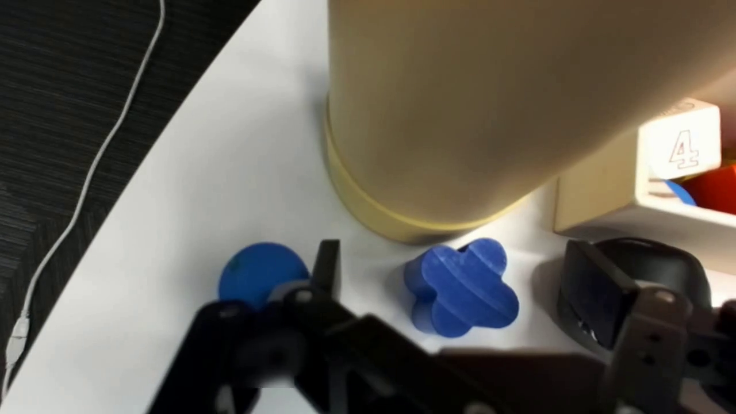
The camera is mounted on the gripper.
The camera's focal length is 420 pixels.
the tan bottle @ (460, 126) depth value (millimetres)	88
which nearer the flowery blue block @ (465, 291) vs the blue cylinder @ (259, 272)	blue cylinder
the spot at (698, 104) depth (millimetres)	194
the spot at (374, 380) distance from viewpoint (millimetres)	82
deeper of the spot at (325, 207) and the spot at (225, 282)	spot at (325, 207)
